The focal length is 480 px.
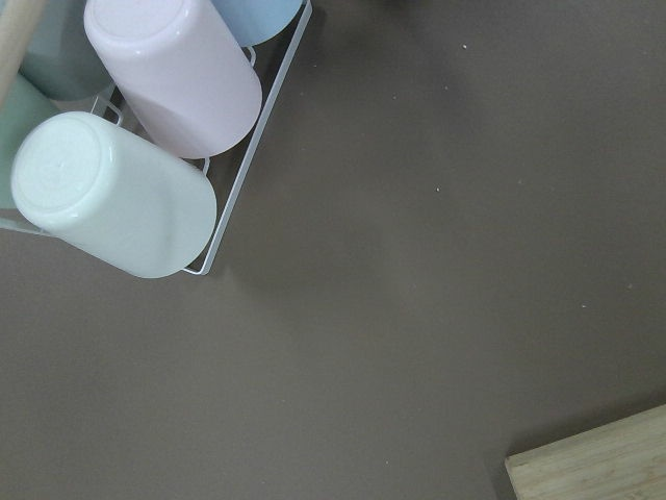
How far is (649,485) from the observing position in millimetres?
322

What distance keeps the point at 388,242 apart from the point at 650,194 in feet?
0.631

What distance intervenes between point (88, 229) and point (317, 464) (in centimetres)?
23.7

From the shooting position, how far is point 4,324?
38.5cm

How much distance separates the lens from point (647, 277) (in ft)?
1.138

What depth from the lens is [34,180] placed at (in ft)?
0.721

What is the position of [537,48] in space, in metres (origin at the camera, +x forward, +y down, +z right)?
(0.363, -0.154, 0.153)

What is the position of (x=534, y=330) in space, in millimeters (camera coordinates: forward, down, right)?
(351, 56, 146)

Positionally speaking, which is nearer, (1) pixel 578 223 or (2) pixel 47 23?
(2) pixel 47 23

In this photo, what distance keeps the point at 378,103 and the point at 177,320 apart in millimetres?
227

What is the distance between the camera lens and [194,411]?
0.368 metres

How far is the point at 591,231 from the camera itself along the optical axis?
1.155 feet

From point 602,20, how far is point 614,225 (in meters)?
0.155

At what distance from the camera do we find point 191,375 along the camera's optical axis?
37.0 centimetres

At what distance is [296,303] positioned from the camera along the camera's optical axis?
14.44 inches

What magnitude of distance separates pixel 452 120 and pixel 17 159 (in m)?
0.281

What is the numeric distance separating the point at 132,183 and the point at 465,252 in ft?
0.771

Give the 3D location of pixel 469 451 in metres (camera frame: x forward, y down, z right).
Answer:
(0.349, 0.143, 0.098)

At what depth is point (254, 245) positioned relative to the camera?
372 millimetres

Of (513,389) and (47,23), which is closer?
(47,23)
